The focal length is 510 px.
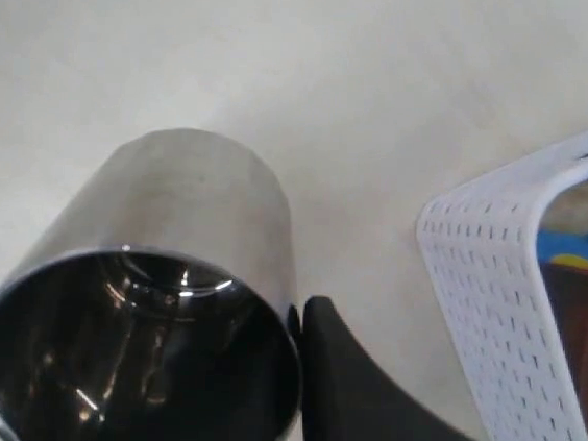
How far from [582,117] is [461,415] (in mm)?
145

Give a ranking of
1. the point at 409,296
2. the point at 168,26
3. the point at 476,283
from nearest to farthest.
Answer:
the point at 476,283
the point at 168,26
the point at 409,296

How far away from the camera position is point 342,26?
0.715ft

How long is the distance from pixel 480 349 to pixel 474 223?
56mm

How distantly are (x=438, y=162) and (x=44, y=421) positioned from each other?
0.178 m

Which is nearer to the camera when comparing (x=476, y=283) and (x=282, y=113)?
(x=476, y=283)

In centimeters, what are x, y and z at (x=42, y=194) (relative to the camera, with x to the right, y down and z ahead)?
(-9.7, -1.0, 19.7)

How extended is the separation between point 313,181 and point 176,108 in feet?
0.209

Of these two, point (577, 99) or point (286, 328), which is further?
point (577, 99)

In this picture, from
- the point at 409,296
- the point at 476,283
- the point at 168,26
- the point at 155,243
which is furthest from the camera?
the point at 409,296

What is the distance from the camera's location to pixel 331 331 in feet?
0.322

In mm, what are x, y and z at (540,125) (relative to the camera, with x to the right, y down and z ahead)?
(111, -43, 235)

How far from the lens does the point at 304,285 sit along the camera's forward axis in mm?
217

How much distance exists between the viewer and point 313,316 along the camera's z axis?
10.4 centimetres

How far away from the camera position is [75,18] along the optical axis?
19.8 centimetres

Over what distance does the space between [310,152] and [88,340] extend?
11.9cm

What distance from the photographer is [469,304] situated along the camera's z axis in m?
0.192

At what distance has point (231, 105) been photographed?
0.689 ft

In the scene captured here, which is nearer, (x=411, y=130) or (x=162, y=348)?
(x=162, y=348)

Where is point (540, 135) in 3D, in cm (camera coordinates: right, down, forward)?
(11.1, -3.9, 23.5)

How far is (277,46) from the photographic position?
21.3 centimetres

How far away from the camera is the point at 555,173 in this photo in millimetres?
147

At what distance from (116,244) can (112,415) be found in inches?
2.15
